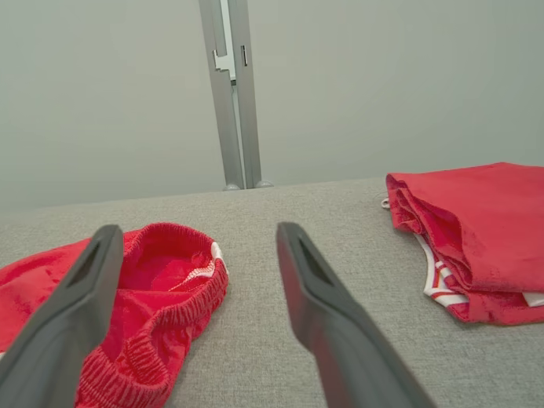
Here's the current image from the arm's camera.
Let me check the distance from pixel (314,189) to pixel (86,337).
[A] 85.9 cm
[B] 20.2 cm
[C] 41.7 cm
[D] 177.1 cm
[C] 41.7 cm
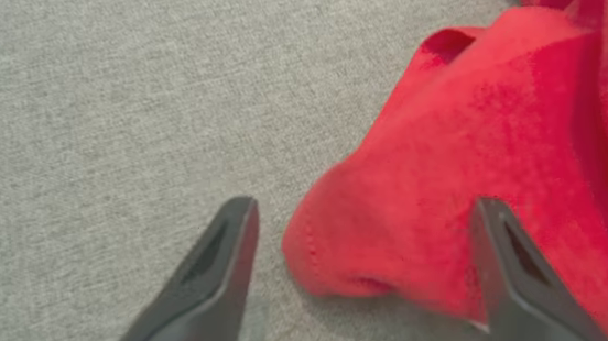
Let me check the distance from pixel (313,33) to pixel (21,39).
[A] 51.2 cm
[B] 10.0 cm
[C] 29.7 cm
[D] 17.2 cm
[B] 10.0 cm
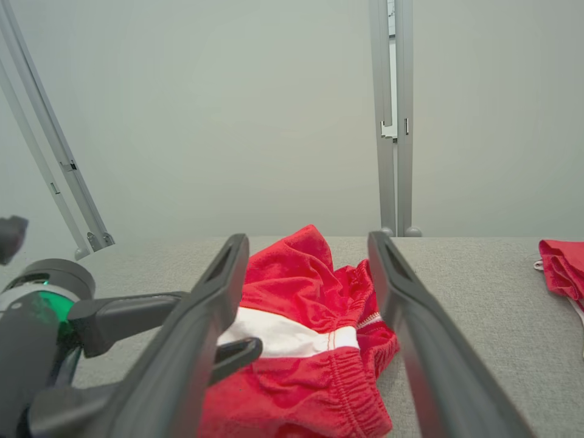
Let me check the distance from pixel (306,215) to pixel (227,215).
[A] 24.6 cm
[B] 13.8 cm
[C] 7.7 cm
[A] 24.6 cm
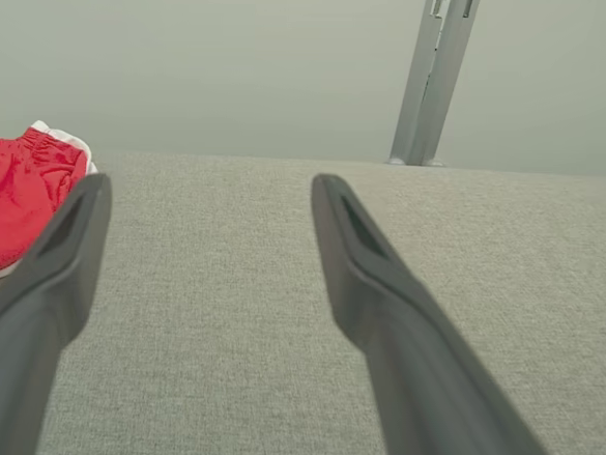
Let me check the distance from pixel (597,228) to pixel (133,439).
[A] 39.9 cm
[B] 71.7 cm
[A] 39.9 cm
